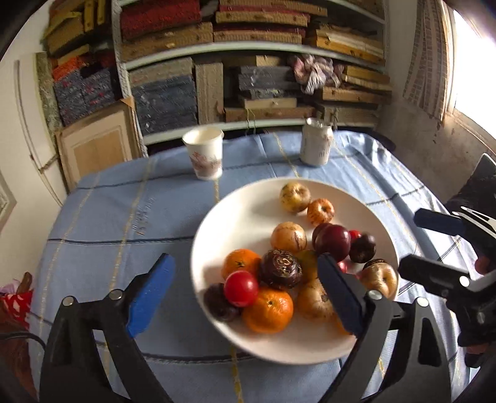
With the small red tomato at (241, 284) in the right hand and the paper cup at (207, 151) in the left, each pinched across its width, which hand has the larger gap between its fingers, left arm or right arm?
left arm
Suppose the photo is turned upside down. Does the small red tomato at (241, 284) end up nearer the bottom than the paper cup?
no
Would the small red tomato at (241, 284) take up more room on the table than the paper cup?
no
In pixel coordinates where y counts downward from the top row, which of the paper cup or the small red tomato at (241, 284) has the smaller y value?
the paper cup
